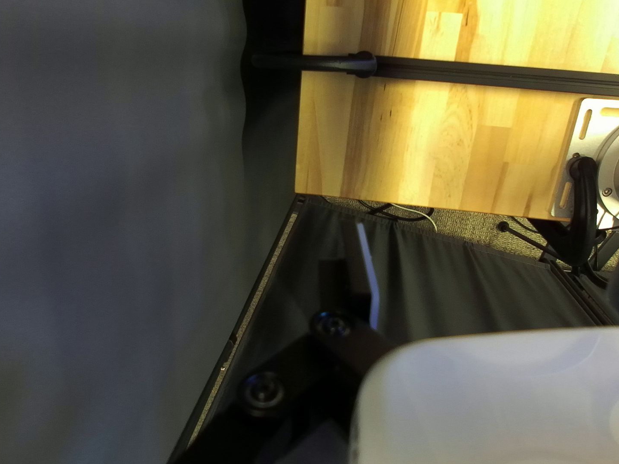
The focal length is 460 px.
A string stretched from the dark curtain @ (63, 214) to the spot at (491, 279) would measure 973 mm.
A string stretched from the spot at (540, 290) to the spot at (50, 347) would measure 1040 mm.
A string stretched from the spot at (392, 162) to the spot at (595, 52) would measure 217 mm.
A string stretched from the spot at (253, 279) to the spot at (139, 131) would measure 449 mm.
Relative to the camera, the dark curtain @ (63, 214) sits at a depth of 319 mm.
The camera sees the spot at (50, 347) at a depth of 324 mm.
